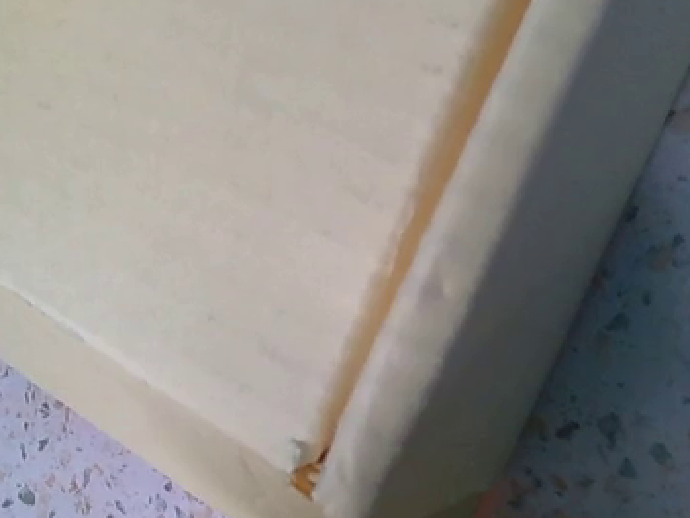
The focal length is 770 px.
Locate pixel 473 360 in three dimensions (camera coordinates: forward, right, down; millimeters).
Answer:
(65, 11, 9)

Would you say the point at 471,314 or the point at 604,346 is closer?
the point at 471,314

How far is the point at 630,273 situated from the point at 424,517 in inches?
1.45

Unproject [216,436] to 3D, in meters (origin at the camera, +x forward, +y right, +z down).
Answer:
(0.069, -0.012, 0.016)

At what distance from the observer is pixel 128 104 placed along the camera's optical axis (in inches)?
3.04

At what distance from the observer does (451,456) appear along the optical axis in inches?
2.82

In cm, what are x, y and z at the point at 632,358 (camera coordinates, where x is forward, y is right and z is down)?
(8.6, 3.3, 1.1)

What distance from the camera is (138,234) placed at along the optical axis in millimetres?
74

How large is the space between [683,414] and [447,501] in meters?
0.028

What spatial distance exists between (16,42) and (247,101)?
34mm

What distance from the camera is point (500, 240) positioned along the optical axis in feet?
0.197

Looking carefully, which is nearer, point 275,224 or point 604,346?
point 275,224

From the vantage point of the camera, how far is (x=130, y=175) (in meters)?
0.076

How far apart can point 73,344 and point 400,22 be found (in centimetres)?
4.7

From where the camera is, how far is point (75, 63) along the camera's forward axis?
0.269ft

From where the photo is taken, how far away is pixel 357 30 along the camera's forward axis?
0.065 metres

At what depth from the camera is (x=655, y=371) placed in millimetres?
84

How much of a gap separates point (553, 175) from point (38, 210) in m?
0.053

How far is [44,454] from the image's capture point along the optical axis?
0.131 meters
